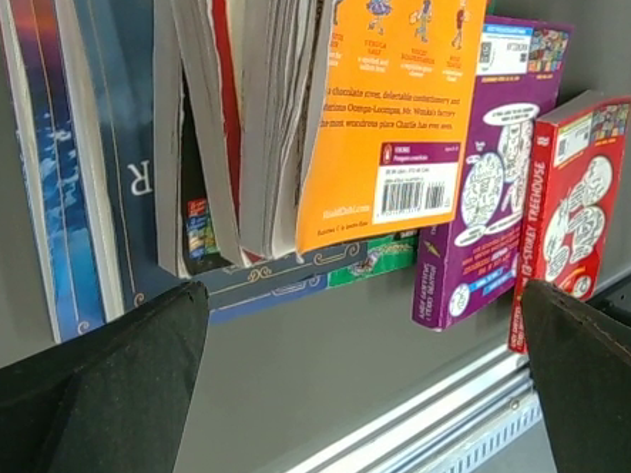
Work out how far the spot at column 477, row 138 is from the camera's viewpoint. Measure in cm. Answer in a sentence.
In camera coordinates, the spot at column 477, row 138 has a depth of 32.8 centimeters.
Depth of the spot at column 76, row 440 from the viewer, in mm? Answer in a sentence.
The spot at column 76, row 440 is at a depth of 88 millimeters.
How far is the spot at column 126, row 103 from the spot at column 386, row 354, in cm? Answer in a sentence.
A string stretched from the spot at column 126, row 103 to the spot at column 386, row 354 would measure 27.4 centimeters.
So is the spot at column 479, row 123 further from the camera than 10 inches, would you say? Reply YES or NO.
YES
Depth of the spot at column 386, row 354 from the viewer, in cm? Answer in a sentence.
The distance between the lens and the spot at column 386, row 354 is 41.8 centimeters.
